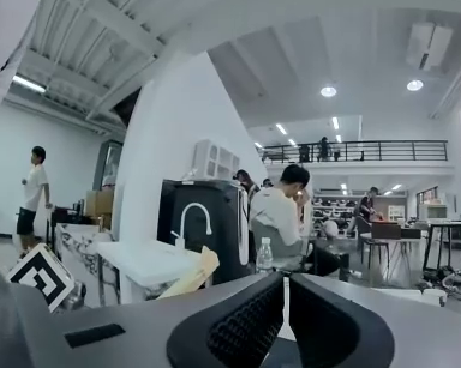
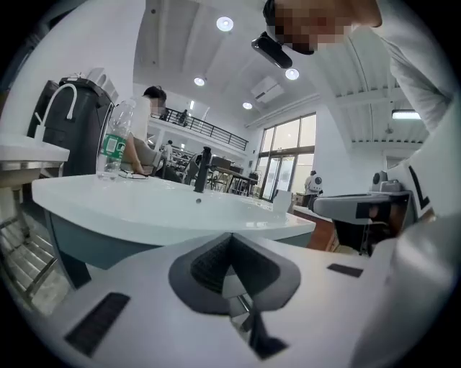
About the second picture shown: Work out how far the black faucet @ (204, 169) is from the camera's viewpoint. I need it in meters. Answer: 0.45
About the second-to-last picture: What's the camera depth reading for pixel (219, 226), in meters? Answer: 1.49
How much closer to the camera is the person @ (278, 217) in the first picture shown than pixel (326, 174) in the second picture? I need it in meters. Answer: 1.70
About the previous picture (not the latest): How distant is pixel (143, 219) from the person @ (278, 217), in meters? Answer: 1.06
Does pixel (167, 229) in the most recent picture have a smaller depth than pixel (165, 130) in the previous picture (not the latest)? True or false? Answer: True.
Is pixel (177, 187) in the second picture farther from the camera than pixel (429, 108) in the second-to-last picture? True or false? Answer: False.
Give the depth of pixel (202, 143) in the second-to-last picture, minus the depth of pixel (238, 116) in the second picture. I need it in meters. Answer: -3.27
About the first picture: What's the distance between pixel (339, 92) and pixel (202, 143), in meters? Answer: 5.01
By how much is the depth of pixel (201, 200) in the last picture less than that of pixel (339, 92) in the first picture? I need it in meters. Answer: 4.57
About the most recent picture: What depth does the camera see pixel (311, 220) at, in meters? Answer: 0.74
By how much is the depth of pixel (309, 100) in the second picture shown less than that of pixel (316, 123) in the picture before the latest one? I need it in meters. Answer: 2.81
